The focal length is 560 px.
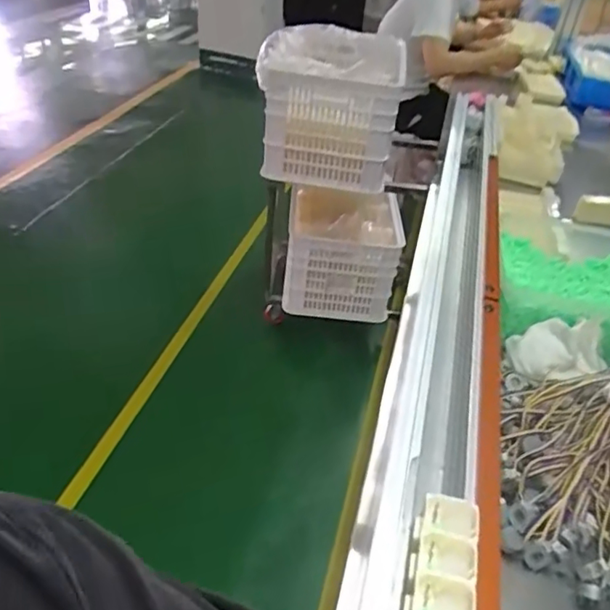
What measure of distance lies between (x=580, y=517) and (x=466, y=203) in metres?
0.774

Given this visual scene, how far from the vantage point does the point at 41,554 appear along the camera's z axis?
0.530ft

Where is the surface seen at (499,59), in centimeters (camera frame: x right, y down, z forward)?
(76.3, -96.2, 219.0)

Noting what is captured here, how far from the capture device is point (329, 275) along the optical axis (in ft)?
6.154

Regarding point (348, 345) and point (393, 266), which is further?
point (348, 345)

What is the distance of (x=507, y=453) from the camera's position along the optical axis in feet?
2.155

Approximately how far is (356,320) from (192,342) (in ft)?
2.188

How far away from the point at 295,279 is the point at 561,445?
130.7 centimetres

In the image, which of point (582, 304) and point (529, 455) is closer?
point (529, 455)

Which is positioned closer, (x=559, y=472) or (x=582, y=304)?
(x=559, y=472)

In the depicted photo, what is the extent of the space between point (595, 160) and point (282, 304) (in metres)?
1.099

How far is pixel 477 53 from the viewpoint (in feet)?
7.262

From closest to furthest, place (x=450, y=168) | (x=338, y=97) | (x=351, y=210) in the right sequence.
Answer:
(x=450, y=168), (x=338, y=97), (x=351, y=210)

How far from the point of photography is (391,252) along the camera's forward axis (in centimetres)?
180.4

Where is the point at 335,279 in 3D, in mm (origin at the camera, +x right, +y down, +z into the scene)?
(103, -86, 1874)

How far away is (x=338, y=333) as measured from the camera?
6.813ft

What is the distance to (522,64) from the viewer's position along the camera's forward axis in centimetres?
216.9

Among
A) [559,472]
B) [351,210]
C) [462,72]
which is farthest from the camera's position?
[462,72]

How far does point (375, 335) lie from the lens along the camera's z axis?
2050mm

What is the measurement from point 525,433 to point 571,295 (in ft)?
0.890

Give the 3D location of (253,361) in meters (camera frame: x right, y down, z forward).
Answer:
(-0.203, 0.220, 2.190)

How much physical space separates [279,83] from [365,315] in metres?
0.859

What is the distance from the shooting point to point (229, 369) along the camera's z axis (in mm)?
2187
